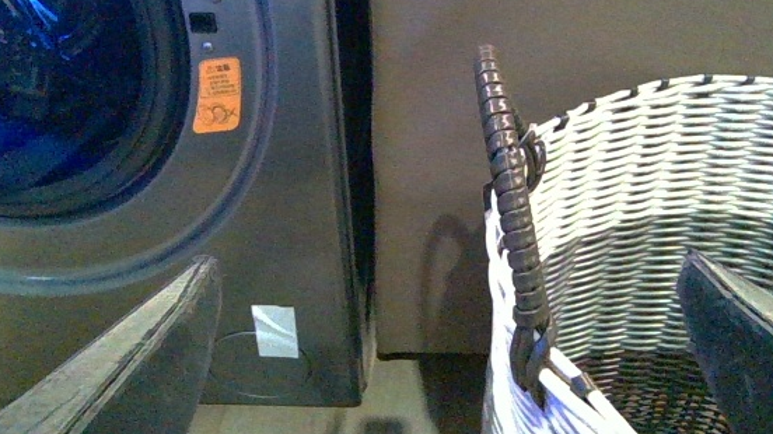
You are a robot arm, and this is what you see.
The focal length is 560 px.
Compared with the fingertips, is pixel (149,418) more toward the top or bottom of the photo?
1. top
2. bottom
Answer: 2
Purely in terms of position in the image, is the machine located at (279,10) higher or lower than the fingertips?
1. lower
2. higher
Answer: 2
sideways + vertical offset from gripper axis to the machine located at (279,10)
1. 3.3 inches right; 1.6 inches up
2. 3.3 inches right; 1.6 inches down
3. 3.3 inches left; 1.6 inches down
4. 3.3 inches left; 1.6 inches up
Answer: 3
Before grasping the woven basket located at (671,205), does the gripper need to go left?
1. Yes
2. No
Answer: 2
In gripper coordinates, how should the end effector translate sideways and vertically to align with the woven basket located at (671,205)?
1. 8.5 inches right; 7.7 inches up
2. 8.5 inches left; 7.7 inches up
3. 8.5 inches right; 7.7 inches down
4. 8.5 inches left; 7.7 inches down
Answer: 3
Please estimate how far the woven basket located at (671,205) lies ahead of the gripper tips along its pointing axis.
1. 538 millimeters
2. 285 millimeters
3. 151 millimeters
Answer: 2
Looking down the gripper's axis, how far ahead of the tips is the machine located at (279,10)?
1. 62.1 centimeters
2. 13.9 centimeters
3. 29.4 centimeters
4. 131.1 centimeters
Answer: 3
